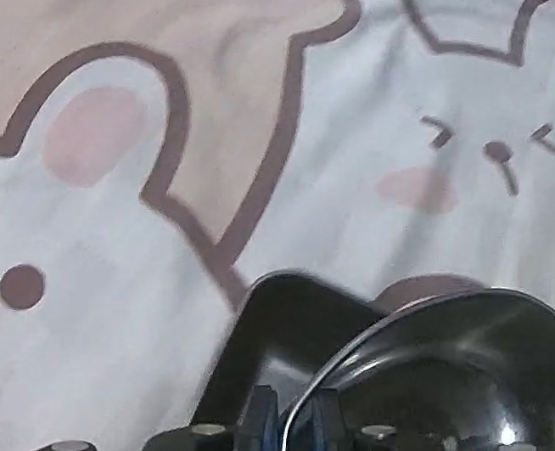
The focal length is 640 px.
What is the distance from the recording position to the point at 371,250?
0.306 metres

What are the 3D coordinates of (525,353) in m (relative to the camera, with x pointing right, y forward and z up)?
(0.080, 0.192, -0.041)

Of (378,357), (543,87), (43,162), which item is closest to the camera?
(378,357)

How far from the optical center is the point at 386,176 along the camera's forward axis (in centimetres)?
33.0

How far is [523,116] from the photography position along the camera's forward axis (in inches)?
15.27

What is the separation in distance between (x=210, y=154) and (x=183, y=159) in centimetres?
1.4

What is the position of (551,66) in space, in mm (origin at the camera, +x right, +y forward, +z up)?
(199, 425, 118)

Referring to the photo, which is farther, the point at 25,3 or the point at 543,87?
the point at 543,87

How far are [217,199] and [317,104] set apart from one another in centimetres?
8.6

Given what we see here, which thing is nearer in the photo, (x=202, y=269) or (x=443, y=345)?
(x=443, y=345)

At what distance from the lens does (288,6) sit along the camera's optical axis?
1.240ft

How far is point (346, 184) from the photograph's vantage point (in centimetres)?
32.1

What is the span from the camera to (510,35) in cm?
42.8

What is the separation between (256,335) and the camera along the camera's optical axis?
21.9cm

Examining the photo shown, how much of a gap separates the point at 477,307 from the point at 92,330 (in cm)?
15.3

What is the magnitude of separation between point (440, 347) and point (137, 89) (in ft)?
0.677

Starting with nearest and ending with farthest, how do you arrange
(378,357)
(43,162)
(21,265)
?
1. (378,357)
2. (21,265)
3. (43,162)

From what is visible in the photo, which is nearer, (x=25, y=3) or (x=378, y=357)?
(x=378, y=357)

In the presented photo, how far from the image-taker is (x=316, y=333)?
222 mm

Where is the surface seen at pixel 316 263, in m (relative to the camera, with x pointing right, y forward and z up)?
(0.018, 0.295, -0.018)

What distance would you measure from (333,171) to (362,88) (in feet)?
0.215

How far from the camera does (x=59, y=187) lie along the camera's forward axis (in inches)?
11.01

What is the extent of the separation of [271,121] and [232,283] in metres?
0.096
